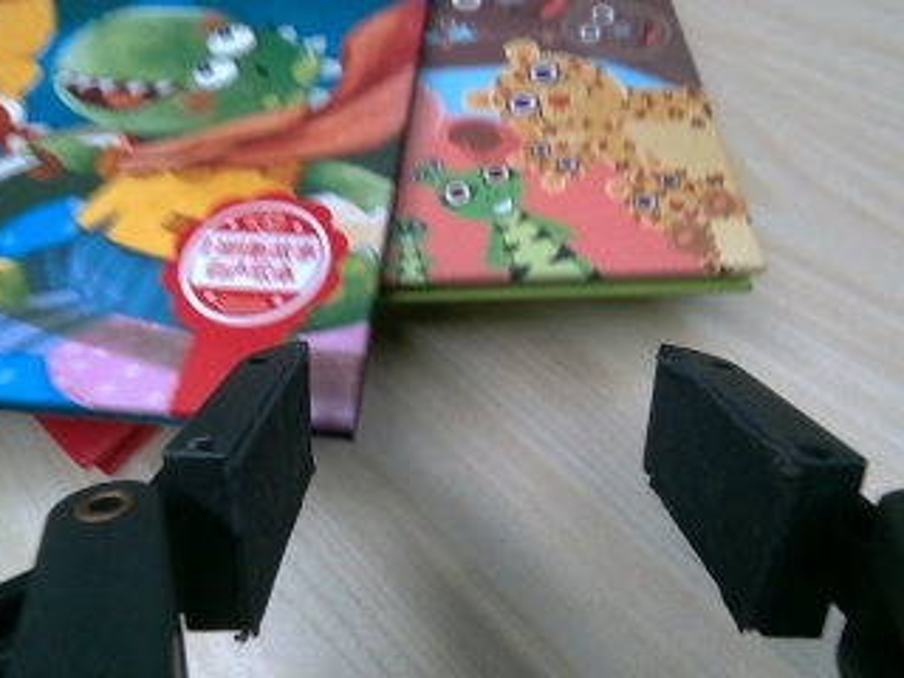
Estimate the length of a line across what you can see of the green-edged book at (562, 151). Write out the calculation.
True size ≈ 7.6 cm
Endpoints: (405, 151), (724, 151)
Size in the image = 724 − 405 = 319 px
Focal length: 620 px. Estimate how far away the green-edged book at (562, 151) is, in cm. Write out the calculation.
Depth = focal length × true size / size in the image = 620 × 7.6 / 319 = 14.8 cm
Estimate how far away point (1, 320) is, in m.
0.124
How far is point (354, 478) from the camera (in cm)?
14.2
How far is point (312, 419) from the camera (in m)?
0.094
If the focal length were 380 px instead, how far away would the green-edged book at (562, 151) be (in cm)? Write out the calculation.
Depth = focal length × true size / size in the image = 380 × 7.6 / 319 = 9.1 cm
